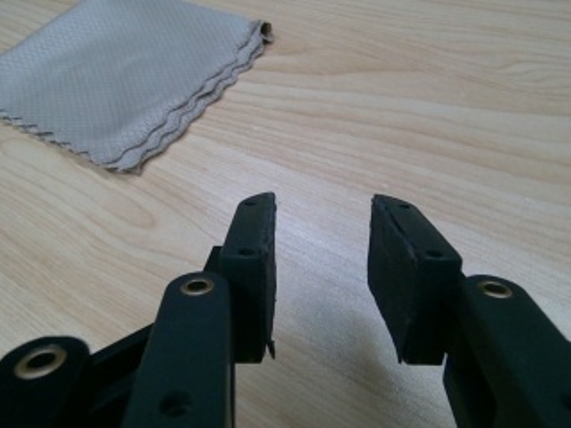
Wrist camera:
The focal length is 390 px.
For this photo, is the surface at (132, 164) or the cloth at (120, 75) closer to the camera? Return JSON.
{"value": "surface at (132, 164)"}
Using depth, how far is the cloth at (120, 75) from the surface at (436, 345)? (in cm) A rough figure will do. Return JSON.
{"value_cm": 21}
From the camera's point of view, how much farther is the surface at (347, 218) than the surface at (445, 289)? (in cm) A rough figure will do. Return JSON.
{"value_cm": 7}
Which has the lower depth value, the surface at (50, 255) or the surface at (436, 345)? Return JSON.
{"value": "surface at (436, 345)"}
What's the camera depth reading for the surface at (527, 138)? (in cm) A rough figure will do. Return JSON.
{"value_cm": 16}
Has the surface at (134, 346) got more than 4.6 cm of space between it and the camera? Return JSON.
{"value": true}
